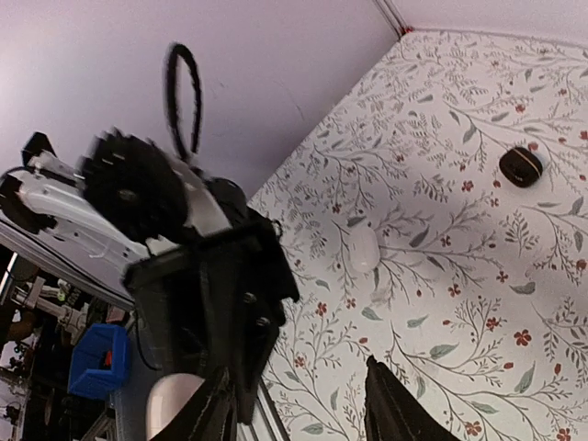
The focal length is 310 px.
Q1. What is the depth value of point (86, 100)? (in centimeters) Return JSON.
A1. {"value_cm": 51.1}

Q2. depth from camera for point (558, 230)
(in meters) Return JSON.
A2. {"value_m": 0.246}

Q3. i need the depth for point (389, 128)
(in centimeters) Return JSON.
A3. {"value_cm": 50.8}

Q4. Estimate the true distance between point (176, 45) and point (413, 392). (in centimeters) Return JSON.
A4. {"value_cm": 69.4}

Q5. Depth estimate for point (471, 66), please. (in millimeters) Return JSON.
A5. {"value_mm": 443}

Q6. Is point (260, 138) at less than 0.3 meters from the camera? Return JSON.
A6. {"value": false}

